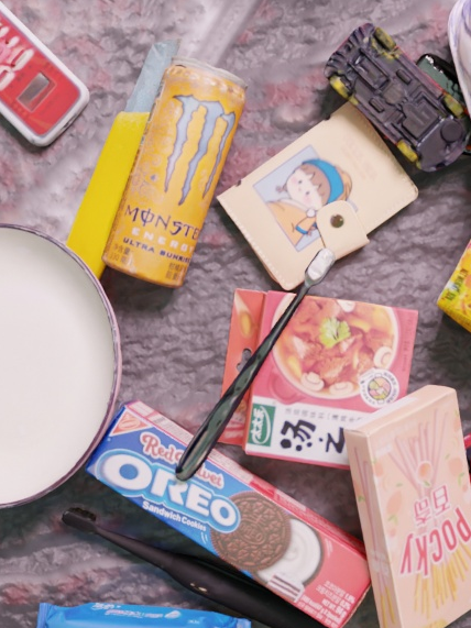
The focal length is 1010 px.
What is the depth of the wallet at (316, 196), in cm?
69.2
